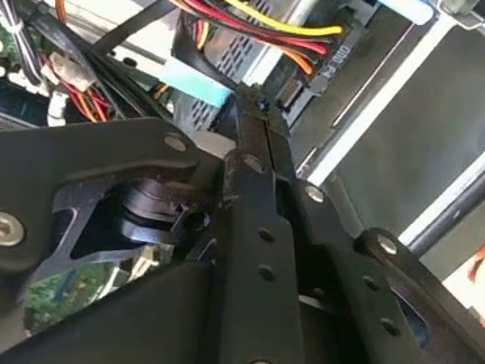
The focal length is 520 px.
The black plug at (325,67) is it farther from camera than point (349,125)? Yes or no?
No.

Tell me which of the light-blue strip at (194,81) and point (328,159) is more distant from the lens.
Point (328,159).

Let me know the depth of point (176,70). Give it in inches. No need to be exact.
~6 in.

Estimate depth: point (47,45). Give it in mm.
~244 mm.

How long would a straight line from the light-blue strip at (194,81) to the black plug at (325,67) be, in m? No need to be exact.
~0.04 m.

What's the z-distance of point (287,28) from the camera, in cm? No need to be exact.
~16 cm.

